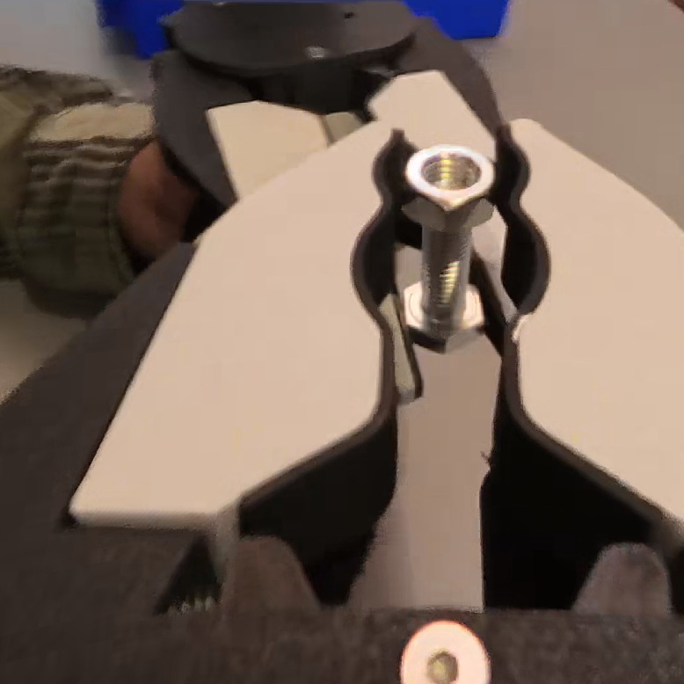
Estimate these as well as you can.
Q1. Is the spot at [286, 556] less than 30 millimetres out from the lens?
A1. No.

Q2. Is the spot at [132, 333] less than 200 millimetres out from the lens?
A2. Yes.

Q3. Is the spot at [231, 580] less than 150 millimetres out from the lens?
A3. Yes.

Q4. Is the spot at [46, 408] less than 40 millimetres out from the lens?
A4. No.

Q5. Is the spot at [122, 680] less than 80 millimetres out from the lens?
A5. Yes.

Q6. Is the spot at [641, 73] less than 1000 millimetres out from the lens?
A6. Yes.

